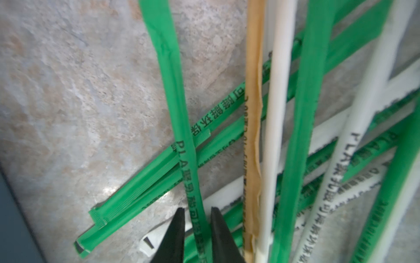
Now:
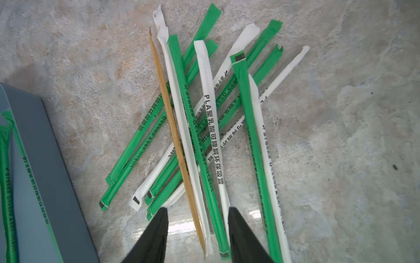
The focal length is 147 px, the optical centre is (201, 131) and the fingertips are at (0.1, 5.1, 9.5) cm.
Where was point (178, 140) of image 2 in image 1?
[255, 193]
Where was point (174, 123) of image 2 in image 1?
[254, 162]
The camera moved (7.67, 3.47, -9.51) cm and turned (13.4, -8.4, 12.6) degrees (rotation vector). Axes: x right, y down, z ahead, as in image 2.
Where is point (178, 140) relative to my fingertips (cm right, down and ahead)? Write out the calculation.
Match in image 1: (255, 193)
Lens distortion: small
With the camera's turn undone = (255, 193) rotated by (-13.4, 8.4, -12.6) degrees = (310, 226)
Disparity in x = 310 - 178 = 132 px
Pixels from centre = 310 - 201 = 109 px
Depth = (focal length · move right - pixels from centre · move ahead) / disparity = (147 · 7.67 - 109 · (-9.51)) / 132 = (1127.49 - (-1036.59)) / 132 = 2164.08 / 132 = 16.4 cm
Right of the camera = (x - centre x) · depth / focal length = (178 - 201) · 16.4 / 147 = -2.6 cm
Down from the camera = (y - centre y) · depth / focal length = (140 - 131) · 16.4 / 147 = 1.0 cm
Offset = (right, down, depth) - fingertips = (-2.6, 1.0, 16.4) - (0.1, 5.1, 9.5) = (-2.7, -4.1, 6.9) cm
Is that point where the fingertips would close? no
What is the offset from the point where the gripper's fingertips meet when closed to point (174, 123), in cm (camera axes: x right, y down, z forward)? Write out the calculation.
Match in image 1: (254, 162)
Lens distortion: small
With the camera's turn undone = (254, 162) rotated by (-13.4, 8.4, -12.6) degrees = (296, 187)
Disparity in x = 296 - 174 = 122 px
Pixels from centre = 296 - 201 = 95 px
Depth = (focal length · move right - pixels from centre · move ahead) / disparity = (147 · 7.67 - 95 · (-9.51)) / 122 = (1127.49 - (-903.45)) / 122 = 2030.94 / 122 = 16.6 cm
Right of the camera = (x - centre x) · depth / focal length = (174 - 201) · 16.6 / 147 = -3.0 cm
Down from the camera = (y - centre y) · depth / focal length = (123 - 131) · 16.6 / 147 = -0.9 cm
Offset = (right, down, depth) - fingertips = (-3.0, -0.9, 16.6) - (0.1, 5.1, 9.5) = (-3.1, -6.0, 7.1) cm
Is that point where the fingertips would close? no
